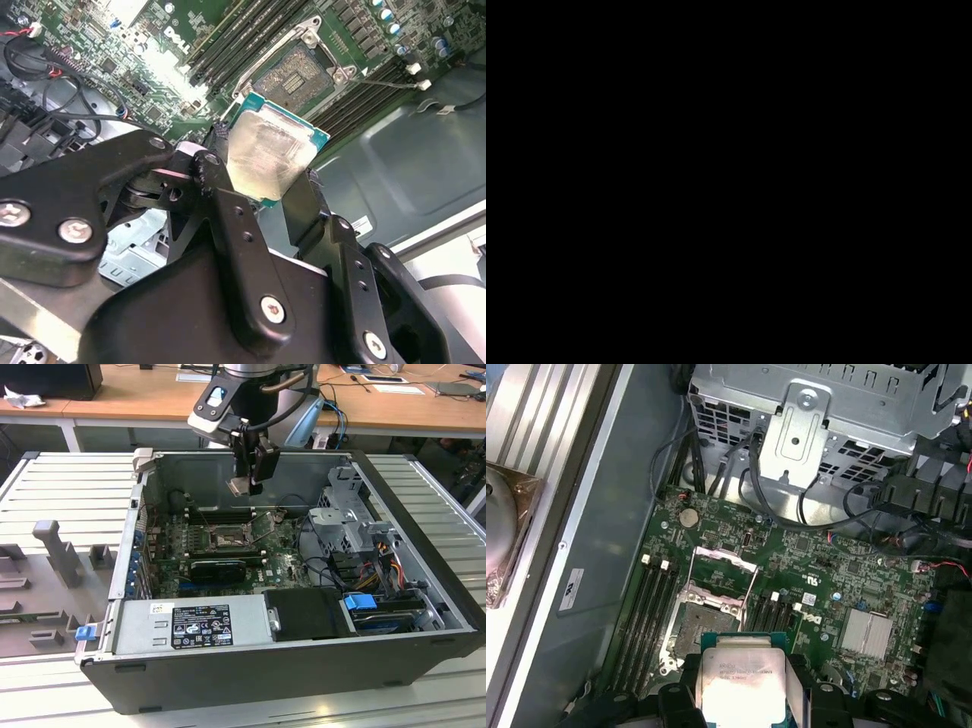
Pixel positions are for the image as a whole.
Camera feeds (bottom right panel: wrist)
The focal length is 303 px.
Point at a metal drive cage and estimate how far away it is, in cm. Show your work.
Pixel: (812, 417)
Edge pixels: (697, 426), (948, 426)
Size in pixels = 948 − 697 = 251 px
Real size ≈ 21.6 cm
Depth = focal length × real size / size in pixels = 303 × 21.6 / 251 = 26.1 cm
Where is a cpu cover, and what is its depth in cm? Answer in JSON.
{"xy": [730, 556], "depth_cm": 31.5}
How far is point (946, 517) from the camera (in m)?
0.243
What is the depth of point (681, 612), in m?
0.313
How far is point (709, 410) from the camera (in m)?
0.272
